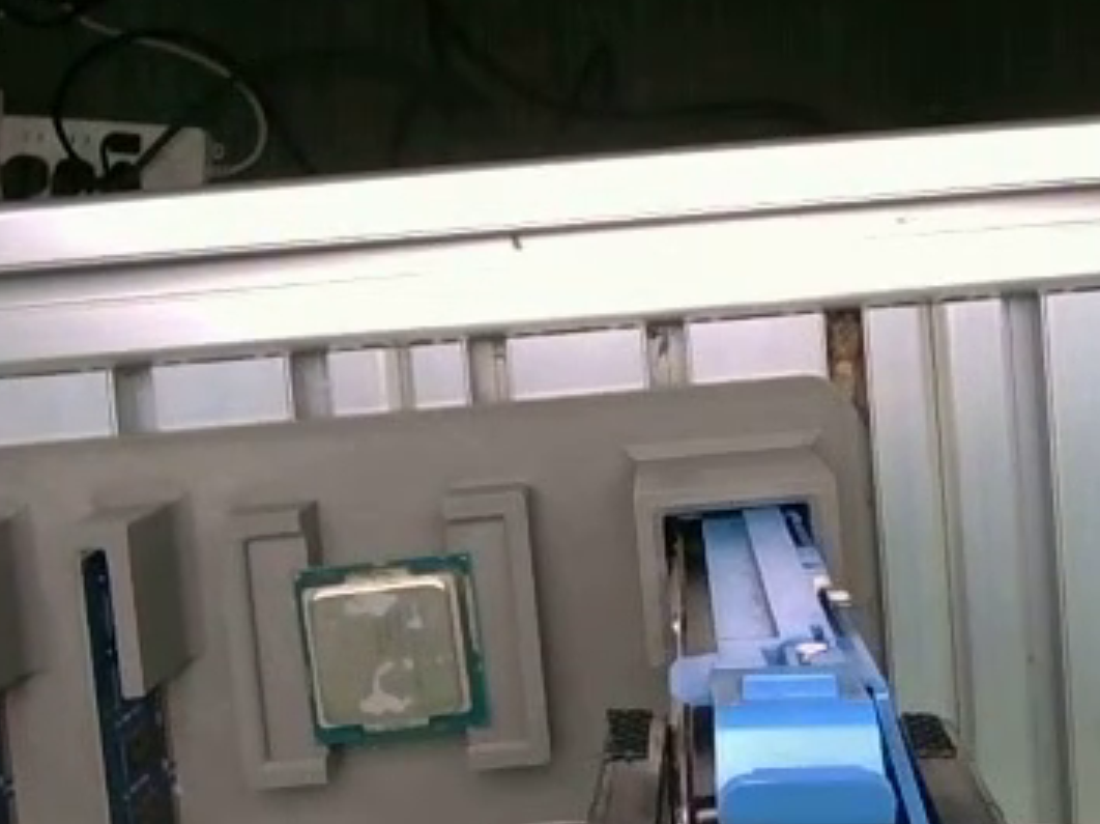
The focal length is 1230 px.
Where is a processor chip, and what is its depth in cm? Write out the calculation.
Location: (386, 645)
Opposite edges: (304, 659), (478, 641)
Size in pixels = √((478 - 304)² + (659 - 641)²) = 175 px
Physical size ≈ 3.6 cm
Depth = focal length × physical size / size in pixels = 1230 × 3.6 / 175 = 25.3 cm
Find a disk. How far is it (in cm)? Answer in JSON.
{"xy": [787, 778], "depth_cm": 12.4}
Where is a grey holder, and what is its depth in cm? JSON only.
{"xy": [747, 471], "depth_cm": 25.2}
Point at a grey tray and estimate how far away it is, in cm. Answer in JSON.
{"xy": [501, 467], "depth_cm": 26.7}
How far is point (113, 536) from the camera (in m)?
0.24
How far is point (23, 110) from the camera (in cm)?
109.1
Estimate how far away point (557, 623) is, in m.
0.27
